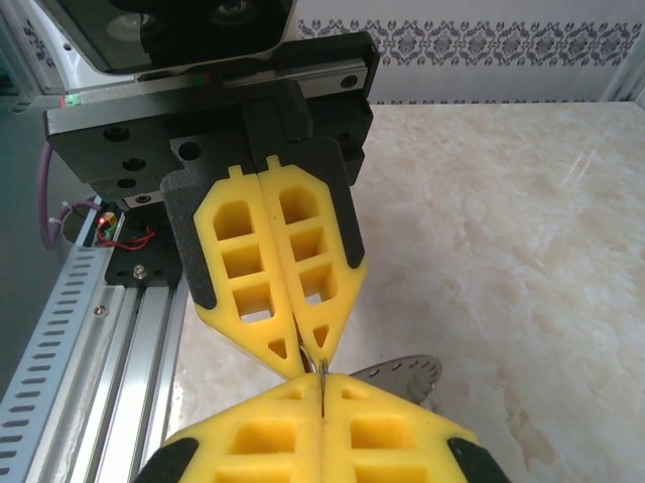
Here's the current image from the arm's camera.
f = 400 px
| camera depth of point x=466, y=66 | 680 mm |
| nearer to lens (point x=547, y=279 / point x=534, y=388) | Point x=534, y=388 |
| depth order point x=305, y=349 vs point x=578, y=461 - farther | Point x=578, y=461 |
